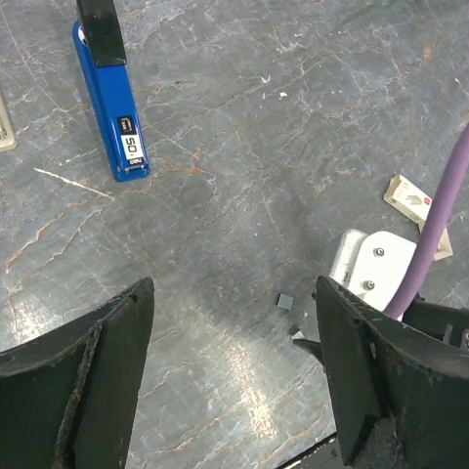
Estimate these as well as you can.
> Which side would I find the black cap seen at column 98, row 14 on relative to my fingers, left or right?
Left
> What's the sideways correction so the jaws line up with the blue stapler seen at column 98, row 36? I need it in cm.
Left by 10.7 cm
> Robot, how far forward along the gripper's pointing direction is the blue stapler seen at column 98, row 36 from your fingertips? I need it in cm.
Roughly 22.7 cm
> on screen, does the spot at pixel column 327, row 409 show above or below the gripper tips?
Below
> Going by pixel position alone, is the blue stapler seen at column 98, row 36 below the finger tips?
No
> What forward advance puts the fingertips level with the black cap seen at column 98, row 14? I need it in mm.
Roughly 239 mm
